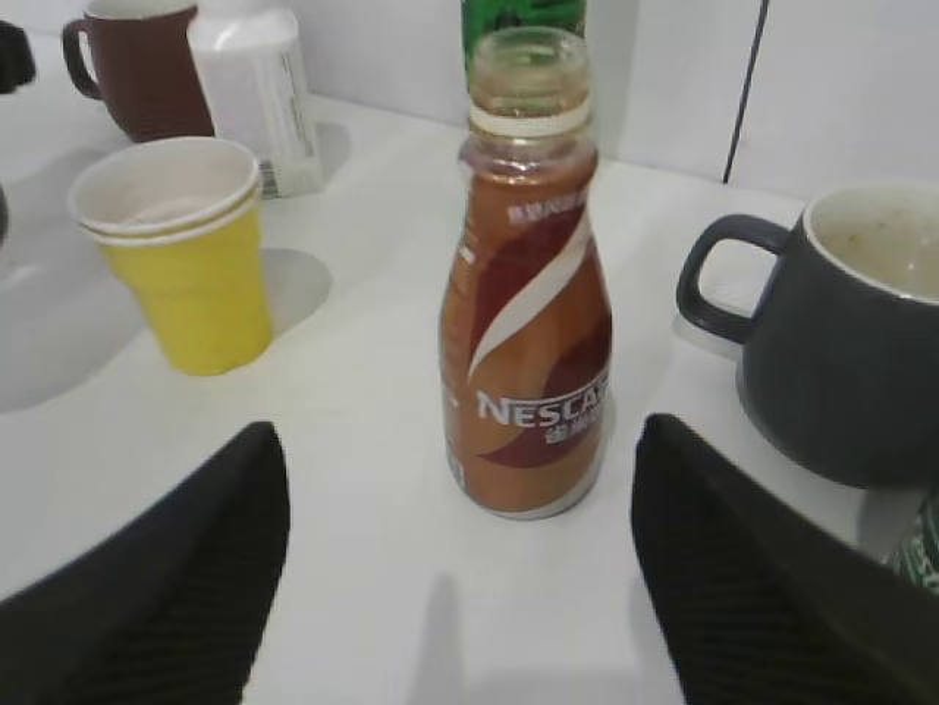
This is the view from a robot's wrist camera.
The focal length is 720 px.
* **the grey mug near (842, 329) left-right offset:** 0.11 m right
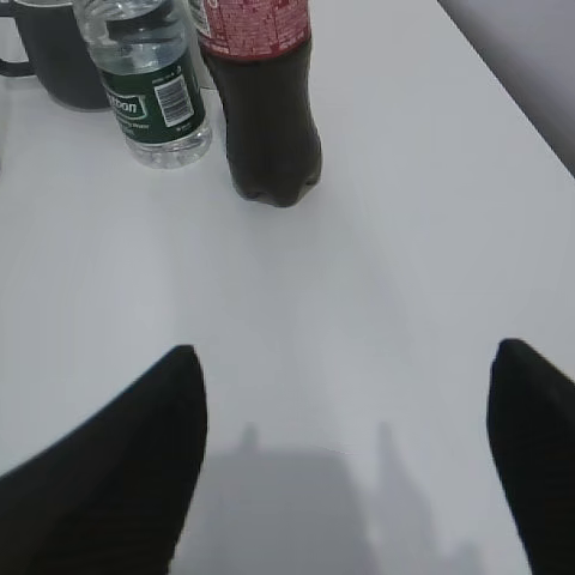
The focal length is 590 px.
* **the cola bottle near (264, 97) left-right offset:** 0.04 m left
